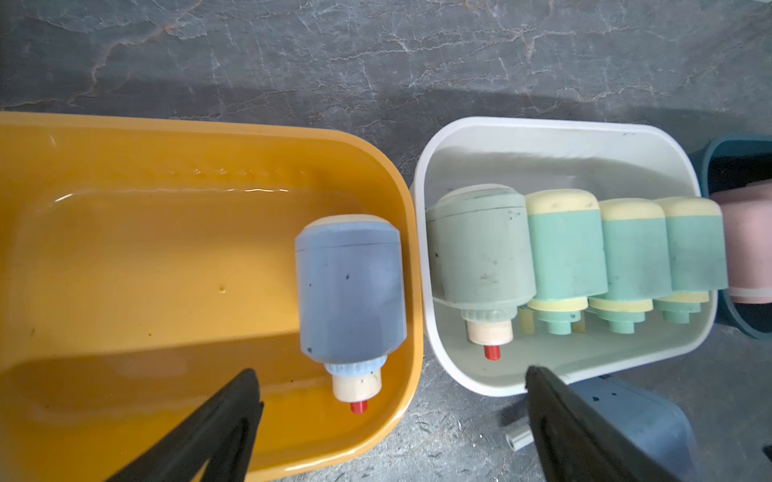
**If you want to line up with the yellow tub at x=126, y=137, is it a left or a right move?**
Left, as far as I can tell.

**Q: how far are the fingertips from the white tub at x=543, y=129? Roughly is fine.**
Estimated at 19 centimeters.

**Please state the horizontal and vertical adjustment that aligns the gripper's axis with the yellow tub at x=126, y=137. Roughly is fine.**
Move 13 centimeters left and 7 centimeters up.

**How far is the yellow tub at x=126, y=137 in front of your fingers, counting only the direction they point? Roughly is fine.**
Estimated 8 centimeters.

